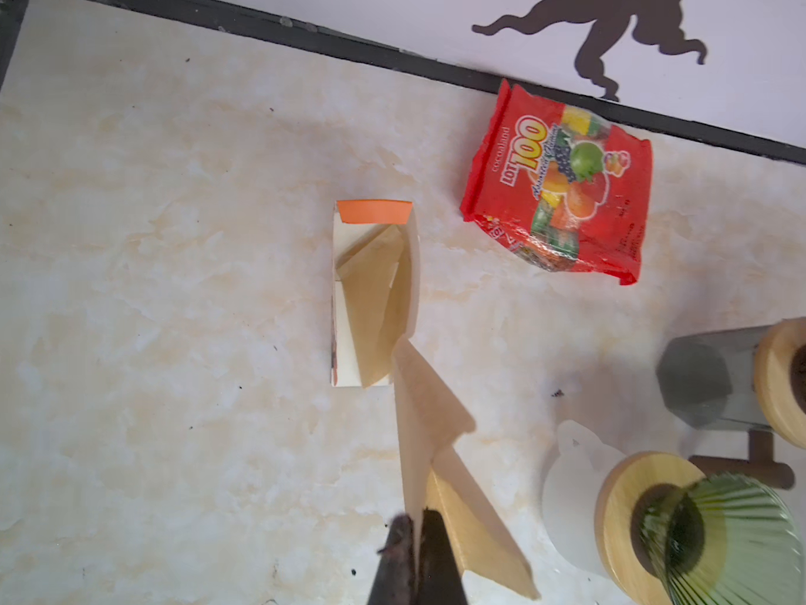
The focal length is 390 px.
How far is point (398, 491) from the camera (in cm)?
34.9
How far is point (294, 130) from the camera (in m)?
0.382
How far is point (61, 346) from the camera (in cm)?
32.1
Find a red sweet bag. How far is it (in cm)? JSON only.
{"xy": [556, 191], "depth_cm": 36.4}
